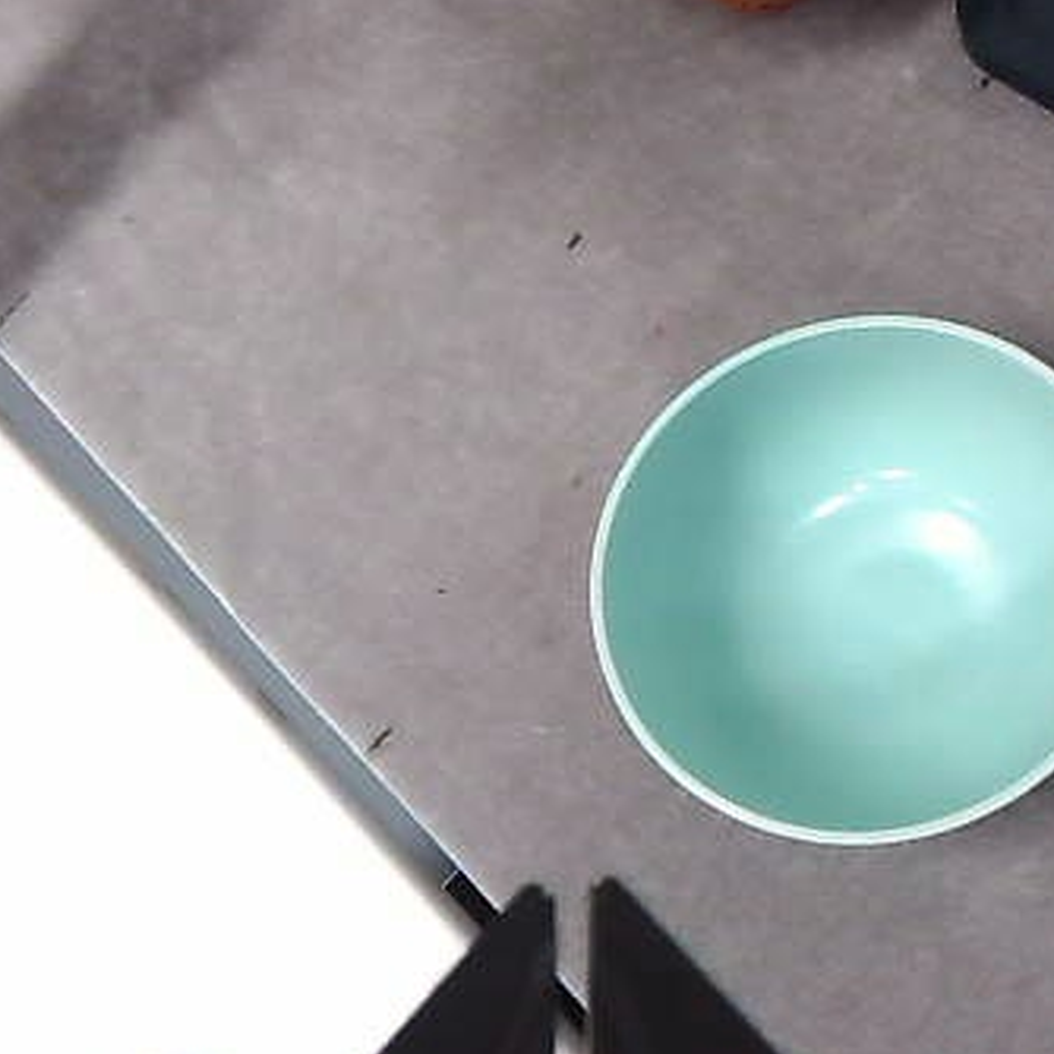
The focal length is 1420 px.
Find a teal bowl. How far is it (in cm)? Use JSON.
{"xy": [872, 575], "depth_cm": 36.2}
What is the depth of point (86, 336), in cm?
48.2
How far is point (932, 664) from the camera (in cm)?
35.0
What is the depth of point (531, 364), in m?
0.417
